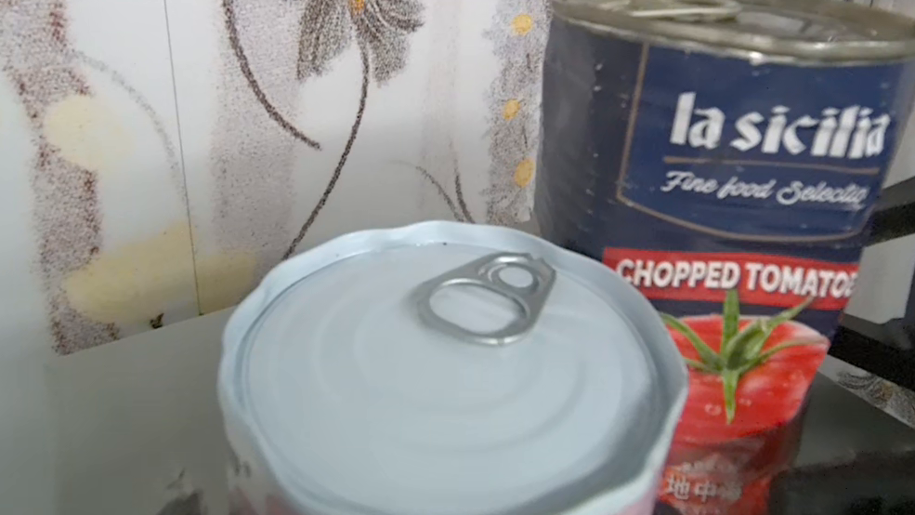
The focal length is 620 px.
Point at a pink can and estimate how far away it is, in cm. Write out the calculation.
Pixel: (435, 417)
Edge pixels: (228, 475), (660, 475)
Size in pixels = 660 − 228 = 432 px
Real size ≈ 5.6 cm
Depth = focal length × real size ÷ size in pixels = 620 × 5.6 ÷ 432 = 8.0 cm
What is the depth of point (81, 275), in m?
0.289
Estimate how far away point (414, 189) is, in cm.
39.1
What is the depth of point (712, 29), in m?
0.108
